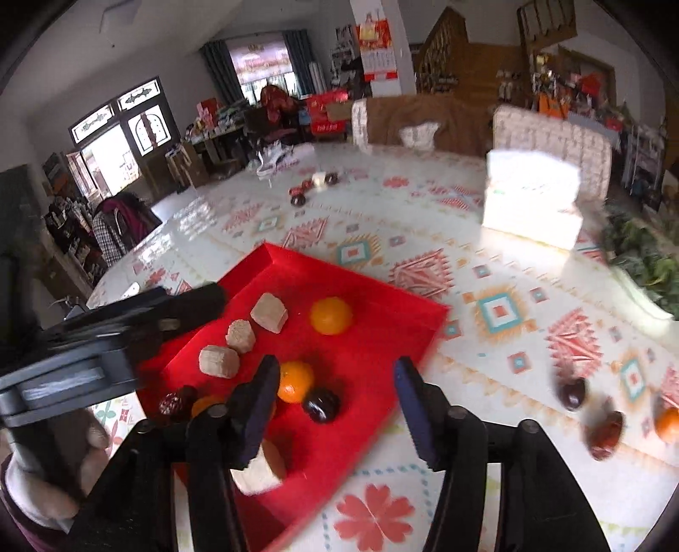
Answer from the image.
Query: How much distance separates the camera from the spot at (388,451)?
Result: 0.16 m.
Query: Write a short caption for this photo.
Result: Robot gripper over a tray of food
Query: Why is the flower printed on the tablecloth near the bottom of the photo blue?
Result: It isn't blue; it's red.
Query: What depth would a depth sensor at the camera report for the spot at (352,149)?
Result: Roughly 0.64 m.
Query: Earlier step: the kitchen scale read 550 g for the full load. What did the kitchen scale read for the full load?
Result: 550 g
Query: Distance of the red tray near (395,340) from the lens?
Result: I'd say 0.22 m.
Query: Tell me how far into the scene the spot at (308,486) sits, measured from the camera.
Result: I'd estimate 0.15 m.
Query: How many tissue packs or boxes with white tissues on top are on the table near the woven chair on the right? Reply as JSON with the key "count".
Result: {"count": 1}
